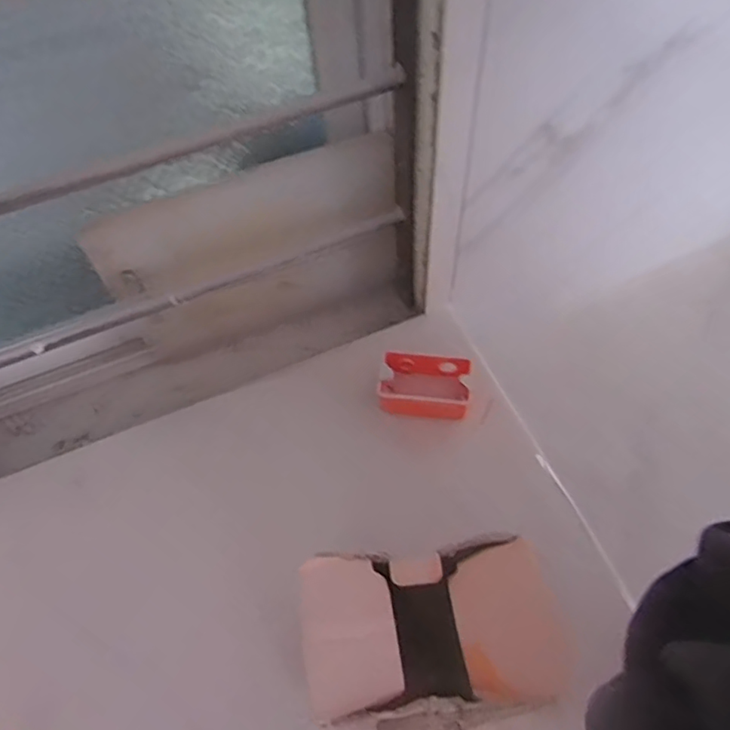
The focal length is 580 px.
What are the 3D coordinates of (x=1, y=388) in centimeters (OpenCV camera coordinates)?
(-50.8, 3.3, 80.5)

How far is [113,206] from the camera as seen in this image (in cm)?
63.0

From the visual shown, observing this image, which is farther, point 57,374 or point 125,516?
point 57,374

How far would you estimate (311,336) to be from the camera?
82.3 cm

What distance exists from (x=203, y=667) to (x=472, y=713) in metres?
0.29

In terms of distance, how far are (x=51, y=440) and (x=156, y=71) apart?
18.59 inches

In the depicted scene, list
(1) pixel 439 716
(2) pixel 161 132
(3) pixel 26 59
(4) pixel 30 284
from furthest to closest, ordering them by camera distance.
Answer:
(4) pixel 30 284, (2) pixel 161 132, (3) pixel 26 59, (1) pixel 439 716

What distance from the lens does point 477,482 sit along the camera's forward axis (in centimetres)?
65.4

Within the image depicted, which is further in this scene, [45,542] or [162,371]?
[162,371]

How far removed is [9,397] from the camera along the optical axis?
0.79 m

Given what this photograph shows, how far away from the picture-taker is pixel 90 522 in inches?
25.22

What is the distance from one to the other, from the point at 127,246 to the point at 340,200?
246mm

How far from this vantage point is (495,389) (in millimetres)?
698

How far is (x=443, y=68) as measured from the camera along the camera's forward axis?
0.46m

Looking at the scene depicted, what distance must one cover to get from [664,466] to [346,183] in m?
0.54

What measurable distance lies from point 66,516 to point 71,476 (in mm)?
47

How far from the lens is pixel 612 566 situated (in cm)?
59.9

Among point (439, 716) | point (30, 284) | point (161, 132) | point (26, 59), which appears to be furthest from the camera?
point (30, 284)

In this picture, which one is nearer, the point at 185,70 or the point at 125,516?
the point at 185,70

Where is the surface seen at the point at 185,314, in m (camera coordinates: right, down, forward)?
(-0.225, -0.063, 0.723)

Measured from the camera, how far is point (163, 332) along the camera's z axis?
29.01 inches

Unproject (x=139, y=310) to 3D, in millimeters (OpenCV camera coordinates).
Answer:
(-254, -62, 650)

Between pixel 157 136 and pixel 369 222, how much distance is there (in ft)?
0.81
